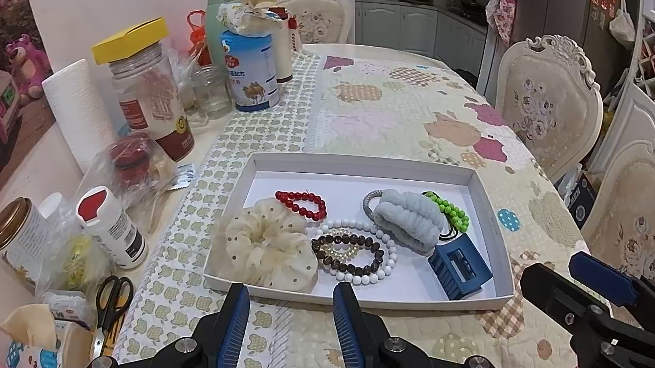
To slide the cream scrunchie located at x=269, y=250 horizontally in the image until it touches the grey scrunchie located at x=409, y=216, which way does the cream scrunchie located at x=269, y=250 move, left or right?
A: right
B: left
A

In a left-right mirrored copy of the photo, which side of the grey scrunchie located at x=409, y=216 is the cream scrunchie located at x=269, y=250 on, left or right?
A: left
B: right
B

